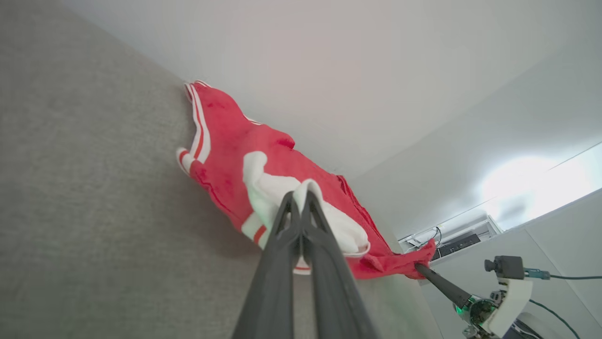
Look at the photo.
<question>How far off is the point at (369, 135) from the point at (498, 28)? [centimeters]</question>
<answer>Around 36.6 centimeters.</answer>
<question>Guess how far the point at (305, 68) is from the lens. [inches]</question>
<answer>Estimated at 18.8 inches.</answer>
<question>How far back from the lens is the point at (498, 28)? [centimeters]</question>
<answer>Around 49.3 centimeters.</answer>
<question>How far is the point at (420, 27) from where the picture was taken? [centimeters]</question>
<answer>It's about 45.9 centimeters away.</answer>
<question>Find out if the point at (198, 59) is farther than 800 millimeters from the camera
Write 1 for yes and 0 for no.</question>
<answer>0</answer>
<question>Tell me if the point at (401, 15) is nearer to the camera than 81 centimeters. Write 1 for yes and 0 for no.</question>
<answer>1</answer>
